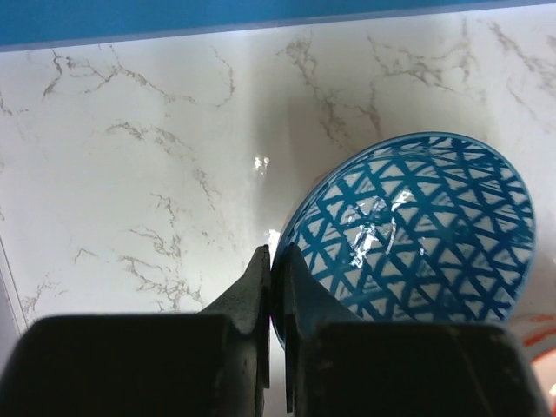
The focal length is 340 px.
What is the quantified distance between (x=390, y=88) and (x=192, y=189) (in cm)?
12.1

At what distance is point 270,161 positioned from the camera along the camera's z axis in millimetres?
190

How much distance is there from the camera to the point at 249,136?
18.6 cm

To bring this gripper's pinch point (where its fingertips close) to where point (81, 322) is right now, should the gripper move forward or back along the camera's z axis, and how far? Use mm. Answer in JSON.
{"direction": "back", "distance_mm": 115}

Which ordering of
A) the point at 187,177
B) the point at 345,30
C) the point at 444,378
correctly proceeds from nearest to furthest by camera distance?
the point at 444,378, the point at 345,30, the point at 187,177

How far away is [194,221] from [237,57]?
0.311 ft

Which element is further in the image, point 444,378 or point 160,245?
point 160,245

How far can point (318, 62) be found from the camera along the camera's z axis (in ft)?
0.57

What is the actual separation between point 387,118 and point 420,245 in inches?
2.77

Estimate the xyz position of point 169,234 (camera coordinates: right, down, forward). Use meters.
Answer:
(-0.069, 0.015, 0.206)

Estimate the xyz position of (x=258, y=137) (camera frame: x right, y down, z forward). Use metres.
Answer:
(-0.013, -0.039, 0.186)

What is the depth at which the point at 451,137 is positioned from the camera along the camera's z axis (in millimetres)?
143

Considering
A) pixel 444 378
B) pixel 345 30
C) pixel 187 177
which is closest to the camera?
pixel 444 378

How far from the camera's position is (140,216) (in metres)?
0.20

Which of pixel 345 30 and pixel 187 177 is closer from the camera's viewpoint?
pixel 345 30

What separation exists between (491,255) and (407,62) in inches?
4.25

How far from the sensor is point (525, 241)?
0.17m

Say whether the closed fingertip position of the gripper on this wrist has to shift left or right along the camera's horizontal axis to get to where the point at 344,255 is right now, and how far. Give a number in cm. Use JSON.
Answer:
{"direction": "right", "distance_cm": 3.5}

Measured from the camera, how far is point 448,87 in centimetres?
17.3

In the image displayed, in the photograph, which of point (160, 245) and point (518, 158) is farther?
point (160, 245)

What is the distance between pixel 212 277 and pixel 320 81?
0.13 metres

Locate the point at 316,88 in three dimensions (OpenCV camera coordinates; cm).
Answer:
(1.7, -6.3, 17.7)

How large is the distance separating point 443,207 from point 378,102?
0.210 ft

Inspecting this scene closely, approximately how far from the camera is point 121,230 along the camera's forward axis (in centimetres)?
20.8

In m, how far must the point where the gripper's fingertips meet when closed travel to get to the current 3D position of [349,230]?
0.05

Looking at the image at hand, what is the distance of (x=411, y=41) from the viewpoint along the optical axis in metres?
0.17

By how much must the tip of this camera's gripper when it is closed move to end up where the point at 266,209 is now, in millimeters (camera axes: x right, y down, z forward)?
(-8, -19, 49)
